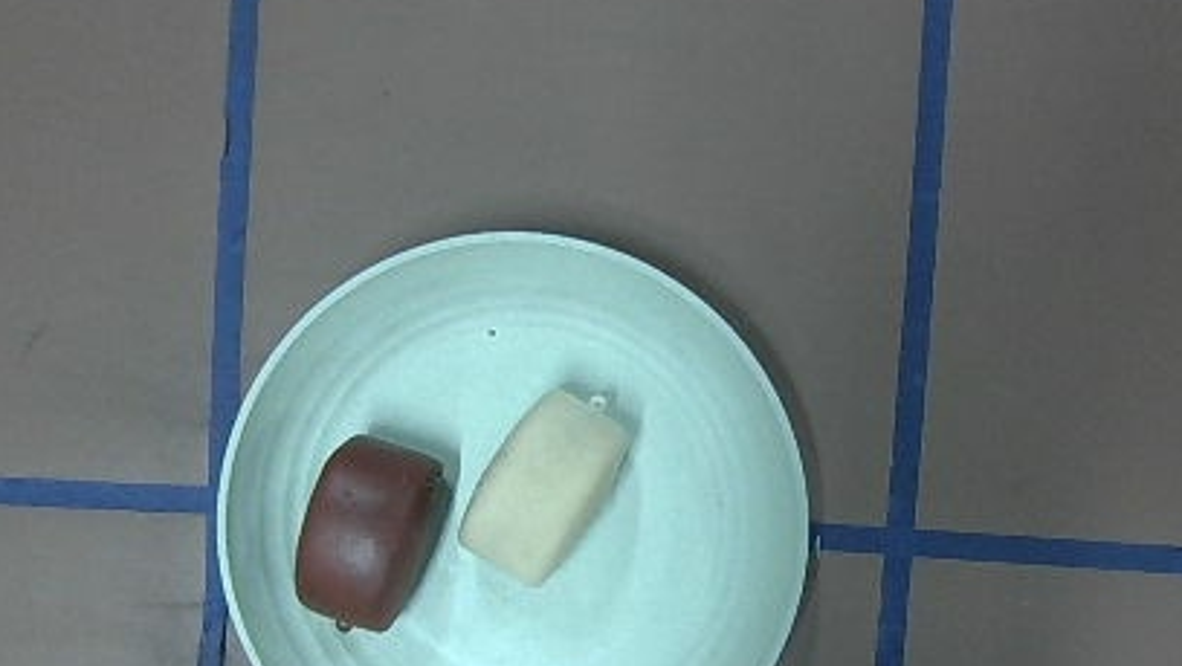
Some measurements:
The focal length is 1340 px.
| the cream bun maximum length | 7.1cm |
| estimated width of the cream bun | 3.9cm |
| the cream bun depth | 44.7cm |
